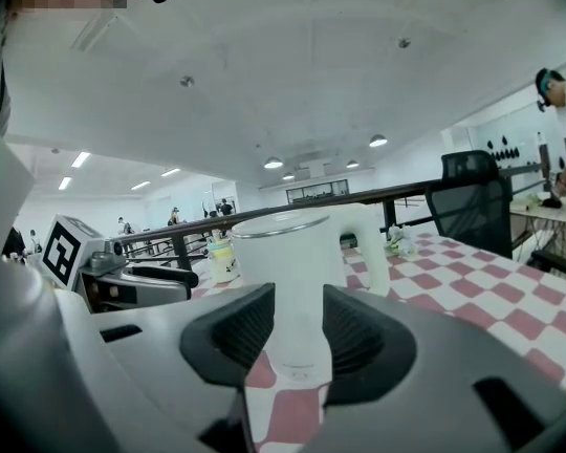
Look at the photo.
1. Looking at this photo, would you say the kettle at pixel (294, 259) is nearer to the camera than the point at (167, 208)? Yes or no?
yes
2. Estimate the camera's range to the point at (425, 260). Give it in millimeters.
Roughly 425 millimeters.
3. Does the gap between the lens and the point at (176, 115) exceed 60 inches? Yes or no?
yes
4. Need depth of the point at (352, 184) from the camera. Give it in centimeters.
I'd say 728.3 centimeters.
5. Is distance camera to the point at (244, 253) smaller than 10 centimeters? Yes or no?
no
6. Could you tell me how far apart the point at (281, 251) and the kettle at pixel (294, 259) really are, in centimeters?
It comes to 1.5 centimeters.
